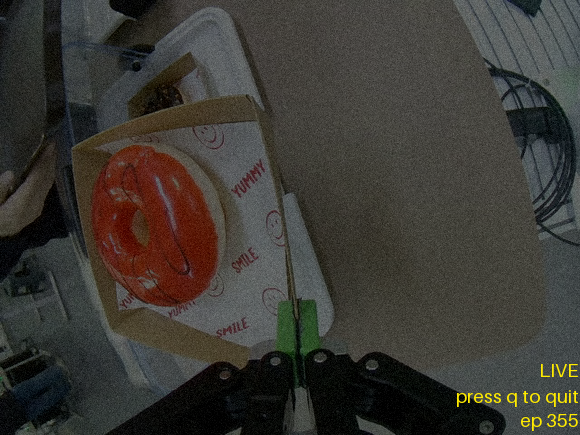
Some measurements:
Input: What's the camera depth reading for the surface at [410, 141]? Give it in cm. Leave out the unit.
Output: 32
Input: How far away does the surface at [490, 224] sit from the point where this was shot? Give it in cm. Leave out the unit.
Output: 30
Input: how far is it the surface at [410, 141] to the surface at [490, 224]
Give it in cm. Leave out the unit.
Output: 12
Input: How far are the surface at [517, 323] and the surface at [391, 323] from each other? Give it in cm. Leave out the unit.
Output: 15
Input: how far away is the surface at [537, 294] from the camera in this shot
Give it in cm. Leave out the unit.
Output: 29
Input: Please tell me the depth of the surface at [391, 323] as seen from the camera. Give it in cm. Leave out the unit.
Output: 37
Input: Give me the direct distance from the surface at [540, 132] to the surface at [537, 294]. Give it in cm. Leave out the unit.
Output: 22
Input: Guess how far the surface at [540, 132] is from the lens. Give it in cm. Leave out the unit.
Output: 34
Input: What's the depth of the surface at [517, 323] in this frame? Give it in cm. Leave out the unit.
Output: 30
